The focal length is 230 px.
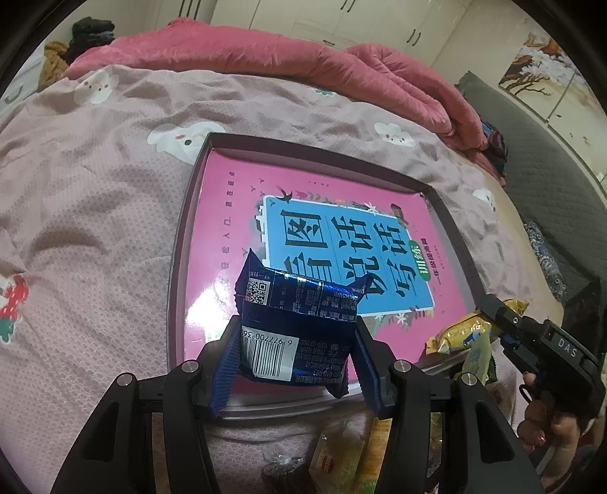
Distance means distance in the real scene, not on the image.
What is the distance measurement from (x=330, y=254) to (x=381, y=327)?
74 mm

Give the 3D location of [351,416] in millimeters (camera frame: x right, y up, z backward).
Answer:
(36, -104, -129)

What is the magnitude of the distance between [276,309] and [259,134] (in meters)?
0.233

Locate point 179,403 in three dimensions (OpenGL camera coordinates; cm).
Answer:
(-3.6, -4.3, -5.4)

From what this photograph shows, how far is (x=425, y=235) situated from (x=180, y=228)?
0.871 feet

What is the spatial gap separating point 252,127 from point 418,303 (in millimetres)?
270

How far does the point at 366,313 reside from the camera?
0.578ft

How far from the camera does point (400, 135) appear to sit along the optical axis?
395 millimetres

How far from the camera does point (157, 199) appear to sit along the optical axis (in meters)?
0.158

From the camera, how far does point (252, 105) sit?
0.267 meters

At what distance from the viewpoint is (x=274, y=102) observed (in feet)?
0.988

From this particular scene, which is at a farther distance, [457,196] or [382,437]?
[457,196]

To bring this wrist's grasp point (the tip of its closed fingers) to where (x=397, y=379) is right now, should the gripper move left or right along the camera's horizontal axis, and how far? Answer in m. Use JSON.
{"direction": "right", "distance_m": 0.034}

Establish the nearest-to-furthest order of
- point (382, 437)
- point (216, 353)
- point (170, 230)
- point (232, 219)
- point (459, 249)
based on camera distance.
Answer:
point (216, 353) → point (382, 437) → point (170, 230) → point (232, 219) → point (459, 249)

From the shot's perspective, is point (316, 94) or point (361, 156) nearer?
point (361, 156)

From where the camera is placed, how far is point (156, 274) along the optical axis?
134 millimetres

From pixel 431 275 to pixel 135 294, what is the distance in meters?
0.272

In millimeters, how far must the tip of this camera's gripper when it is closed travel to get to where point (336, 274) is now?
69

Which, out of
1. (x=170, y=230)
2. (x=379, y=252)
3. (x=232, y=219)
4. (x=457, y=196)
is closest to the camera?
(x=170, y=230)

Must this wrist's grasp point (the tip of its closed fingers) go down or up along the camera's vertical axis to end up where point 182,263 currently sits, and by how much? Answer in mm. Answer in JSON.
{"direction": "up", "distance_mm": 33}

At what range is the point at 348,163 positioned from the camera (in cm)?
24.9

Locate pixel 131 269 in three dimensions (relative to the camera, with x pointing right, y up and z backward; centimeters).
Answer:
(-11.3, -0.6, -12.9)

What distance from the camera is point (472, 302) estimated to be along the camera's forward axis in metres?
0.221

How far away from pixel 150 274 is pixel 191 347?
0.056m

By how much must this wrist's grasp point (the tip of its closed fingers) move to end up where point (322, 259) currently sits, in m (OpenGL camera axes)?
(0.019, 0.036, -0.060)

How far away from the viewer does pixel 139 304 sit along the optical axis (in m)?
0.121

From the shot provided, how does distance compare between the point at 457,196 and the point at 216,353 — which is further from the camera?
the point at 457,196
